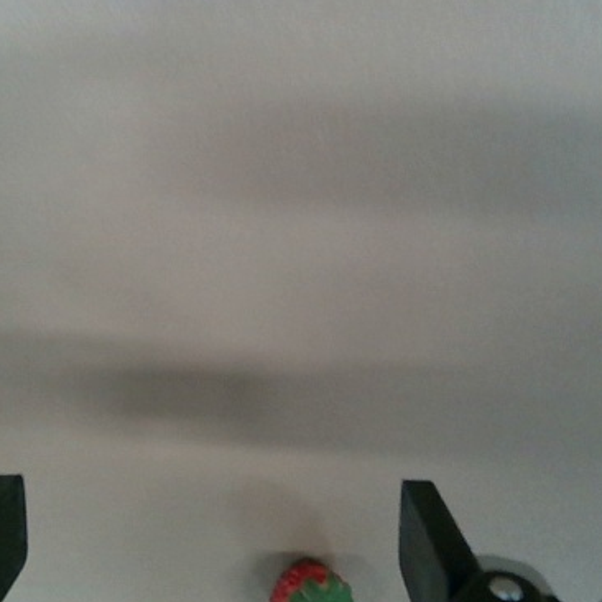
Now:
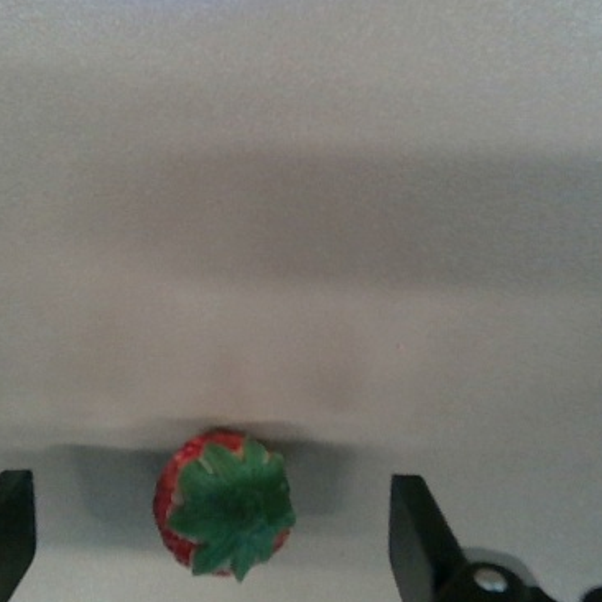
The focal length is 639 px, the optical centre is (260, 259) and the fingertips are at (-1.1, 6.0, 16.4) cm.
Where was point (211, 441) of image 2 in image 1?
[306, 576]
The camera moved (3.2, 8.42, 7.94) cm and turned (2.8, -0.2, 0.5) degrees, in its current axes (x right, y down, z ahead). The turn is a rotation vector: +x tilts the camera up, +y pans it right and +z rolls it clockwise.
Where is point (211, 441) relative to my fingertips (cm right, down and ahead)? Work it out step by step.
Same point in image 1: (306, 576)
Lens distortion: small
With the camera's turn undone = (306, 576) rotated by (-2.8, 0.2, -0.5) degrees = (312, 616)
Shift in y = 616 - 441 = 175 px
Pixels from centre = 616 - 259 = 357 px
Depth = (focal length · move down - pixels from centre · move ahead) / shift = (639 · 8.42 - 357 · 7.94) / 175 = (5380.38 - 2834.58) / 175 = 2545.8 / 175 = 14.5 cm
Right of the camera = (x - centre x) · depth / focal length = (211 - 260) · 14.5 / 639 = -1.1 cm
Down from the camera = (y - centre y) · depth / focal length = (441 - 259) · 14.5 / 639 = 4.1 cm
Offset = (right, down, depth) - fingertips = (-1.1, 4.1, 14.5) - (-1.1, 6.0, 16.4) = (0.0, -1.9, -1.9) cm
Between the fingers? no
